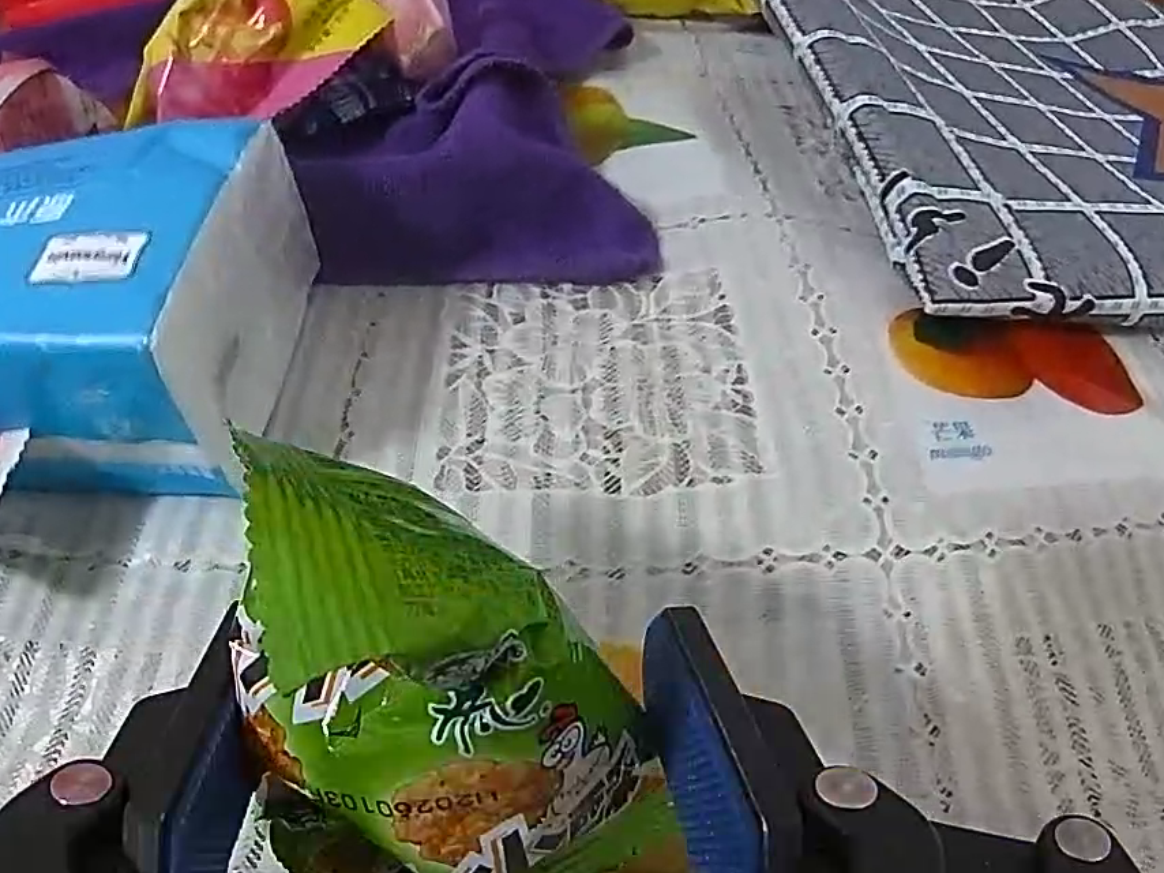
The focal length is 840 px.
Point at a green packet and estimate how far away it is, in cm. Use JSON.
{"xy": [458, 759], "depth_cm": 8.6}
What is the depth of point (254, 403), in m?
0.191
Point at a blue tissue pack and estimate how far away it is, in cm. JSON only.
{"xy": [109, 298], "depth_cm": 15.5}
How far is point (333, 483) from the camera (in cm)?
10.3
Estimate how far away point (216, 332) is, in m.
0.172
